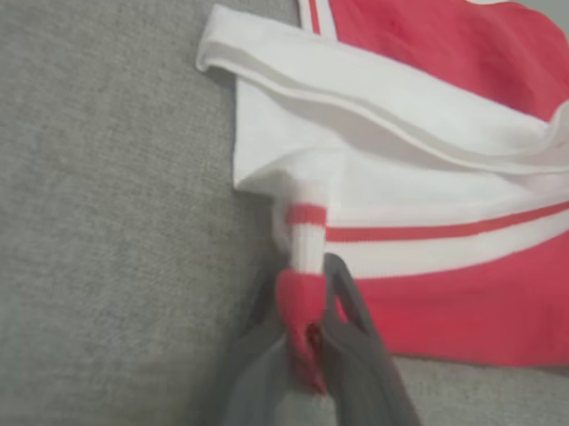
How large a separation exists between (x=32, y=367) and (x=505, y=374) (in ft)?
0.427

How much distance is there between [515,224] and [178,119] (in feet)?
0.370

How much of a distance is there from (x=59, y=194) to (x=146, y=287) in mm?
25

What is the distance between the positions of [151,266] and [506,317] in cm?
11.0

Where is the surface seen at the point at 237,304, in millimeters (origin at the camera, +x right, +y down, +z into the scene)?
(-10, 20, 97)

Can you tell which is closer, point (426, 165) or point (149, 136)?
point (149, 136)

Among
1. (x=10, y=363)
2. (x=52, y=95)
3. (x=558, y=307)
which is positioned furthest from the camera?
(x=558, y=307)

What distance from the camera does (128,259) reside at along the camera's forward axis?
9.0cm

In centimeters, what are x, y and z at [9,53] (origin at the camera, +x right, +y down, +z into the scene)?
(-5.7, -3.3, 9.6)

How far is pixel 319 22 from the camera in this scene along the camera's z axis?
0.160 metres

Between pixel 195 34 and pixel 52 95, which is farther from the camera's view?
pixel 195 34

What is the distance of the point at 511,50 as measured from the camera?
227mm

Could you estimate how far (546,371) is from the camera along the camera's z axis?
5.76 inches

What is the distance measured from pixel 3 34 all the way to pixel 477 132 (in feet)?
0.427

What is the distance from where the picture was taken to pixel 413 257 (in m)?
0.120

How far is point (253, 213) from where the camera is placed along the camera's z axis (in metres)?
0.109

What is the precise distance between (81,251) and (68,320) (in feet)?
0.044

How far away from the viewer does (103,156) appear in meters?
0.097

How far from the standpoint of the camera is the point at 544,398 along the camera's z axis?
0.458 feet

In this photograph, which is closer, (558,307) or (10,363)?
(10,363)

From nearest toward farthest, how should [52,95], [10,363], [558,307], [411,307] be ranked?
[10,363]
[52,95]
[411,307]
[558,307]

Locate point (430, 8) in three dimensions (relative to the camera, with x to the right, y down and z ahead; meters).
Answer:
(0.070, -0.098, 0.212)

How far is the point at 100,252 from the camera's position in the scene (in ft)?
0.287
